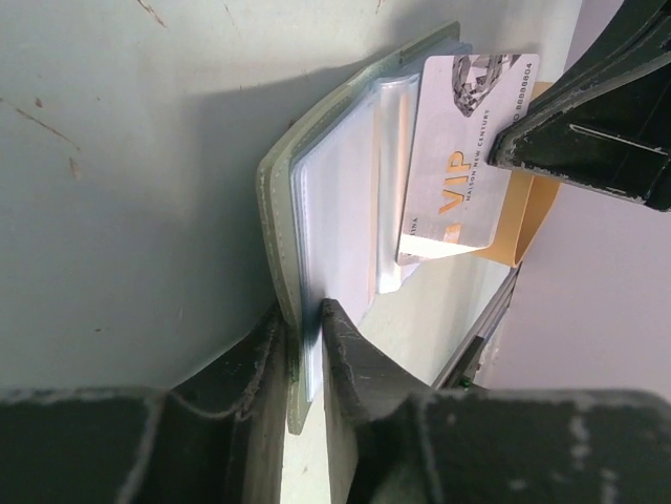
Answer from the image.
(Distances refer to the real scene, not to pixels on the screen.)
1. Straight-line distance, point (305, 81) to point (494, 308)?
Approximately 53.7 cm.
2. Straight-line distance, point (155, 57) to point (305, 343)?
Approximately 8.4 cm.
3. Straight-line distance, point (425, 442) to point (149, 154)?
Approximately 8.0 cm.
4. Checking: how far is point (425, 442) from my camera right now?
It's about 3.3 cm away.
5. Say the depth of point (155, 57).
8.6 cm.
